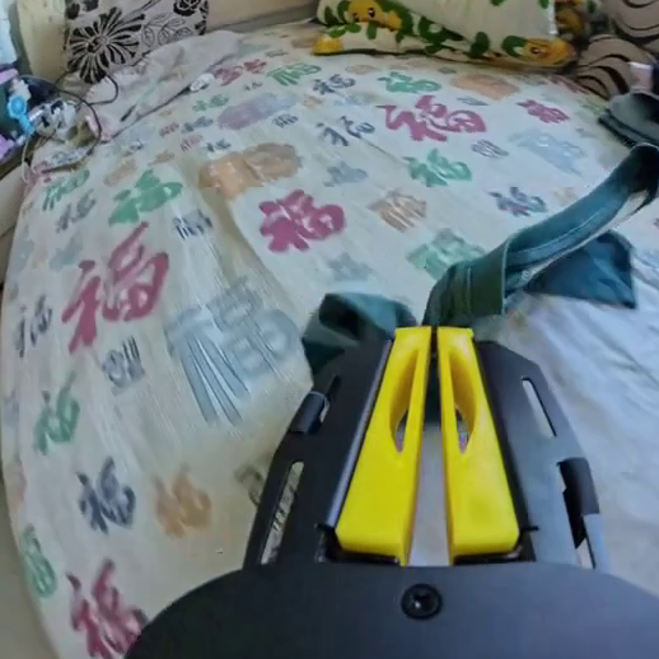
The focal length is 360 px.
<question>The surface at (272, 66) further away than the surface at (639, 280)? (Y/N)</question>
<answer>Y.</answer>
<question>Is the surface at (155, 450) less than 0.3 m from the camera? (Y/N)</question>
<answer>N.</answer>
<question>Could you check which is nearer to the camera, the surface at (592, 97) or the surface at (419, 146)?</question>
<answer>the surface at (419, 146)</answer>
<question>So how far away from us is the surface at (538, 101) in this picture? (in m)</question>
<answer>Looks like 0.864 m.</answer>
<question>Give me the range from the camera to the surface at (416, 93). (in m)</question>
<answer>About 0.901 m from the camera.</answer>
